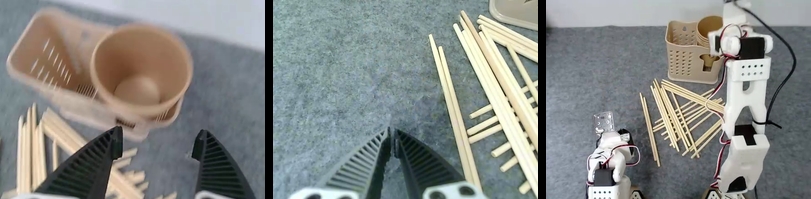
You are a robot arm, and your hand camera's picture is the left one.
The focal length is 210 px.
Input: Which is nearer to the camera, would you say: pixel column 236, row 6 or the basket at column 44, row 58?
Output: The basket at column 44, row 58.
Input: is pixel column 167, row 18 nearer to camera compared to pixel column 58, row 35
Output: No.
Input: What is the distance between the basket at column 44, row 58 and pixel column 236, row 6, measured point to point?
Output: ~27.7 cm.
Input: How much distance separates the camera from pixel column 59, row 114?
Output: ~32.3 cm.
